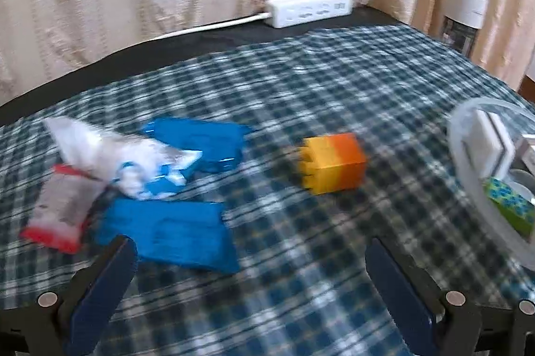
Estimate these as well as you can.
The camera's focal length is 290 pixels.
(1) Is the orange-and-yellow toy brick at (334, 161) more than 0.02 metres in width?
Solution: Yes.
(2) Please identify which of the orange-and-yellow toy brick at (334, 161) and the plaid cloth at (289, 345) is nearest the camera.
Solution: The plaid cloth.
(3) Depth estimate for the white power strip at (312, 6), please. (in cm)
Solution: 45.9 centimetres.
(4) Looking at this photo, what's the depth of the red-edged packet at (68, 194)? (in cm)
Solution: 19.1 centimetres.
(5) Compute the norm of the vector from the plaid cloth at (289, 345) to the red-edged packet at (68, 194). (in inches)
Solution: 7.4 inches.
